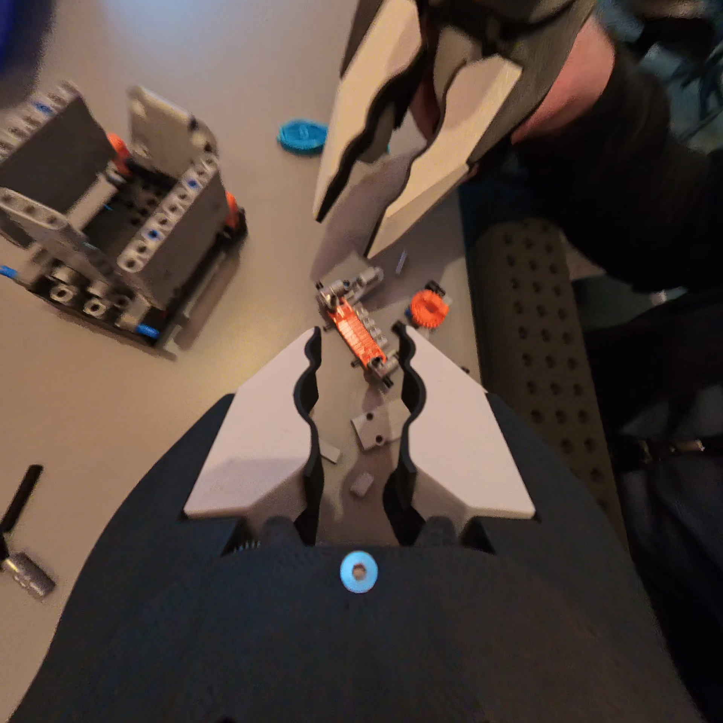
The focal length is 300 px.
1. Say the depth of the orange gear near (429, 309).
I'd say 23.2 cm.
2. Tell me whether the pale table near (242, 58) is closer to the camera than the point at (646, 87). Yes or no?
no
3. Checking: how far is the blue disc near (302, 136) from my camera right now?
It's roughly 24.2 cm from the lens.
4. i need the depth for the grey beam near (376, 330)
21.7 cm from the camera.
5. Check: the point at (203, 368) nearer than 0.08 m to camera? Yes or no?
no
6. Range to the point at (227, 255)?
It's about 21.2 cm away.
